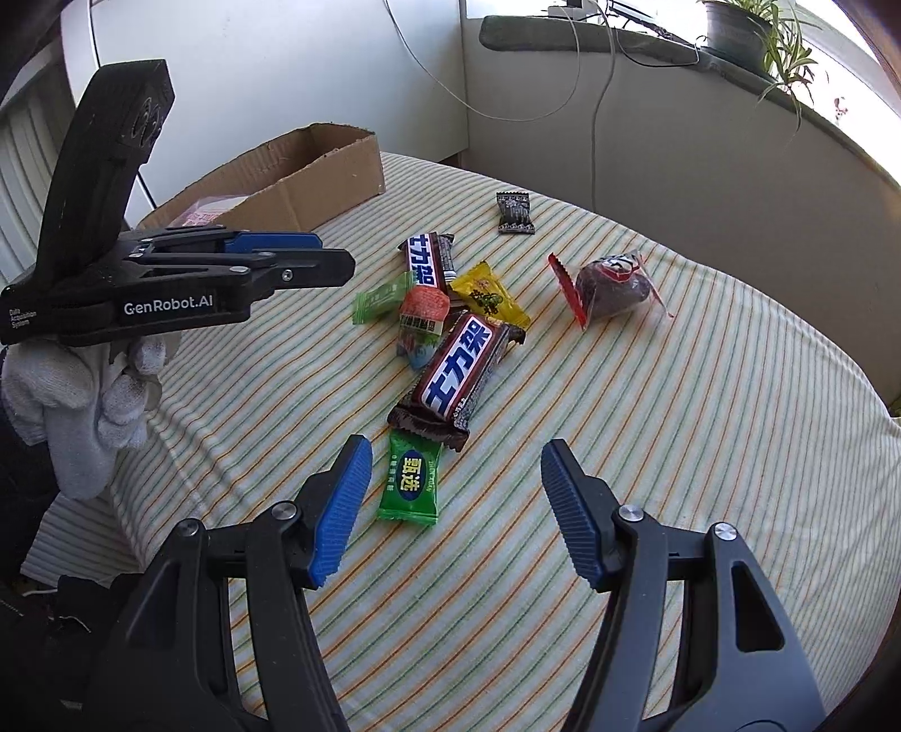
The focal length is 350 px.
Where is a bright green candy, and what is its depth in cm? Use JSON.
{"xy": [408, 499], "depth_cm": 14.0}
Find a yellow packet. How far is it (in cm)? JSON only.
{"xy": [477, 285], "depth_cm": 20.0}
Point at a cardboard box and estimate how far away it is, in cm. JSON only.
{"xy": [311, 174], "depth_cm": 24.3}
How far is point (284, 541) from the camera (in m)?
0.06
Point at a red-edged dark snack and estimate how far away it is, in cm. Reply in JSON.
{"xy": [439, 407], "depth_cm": 15.6}
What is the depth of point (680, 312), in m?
0.20
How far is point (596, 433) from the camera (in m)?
0.16
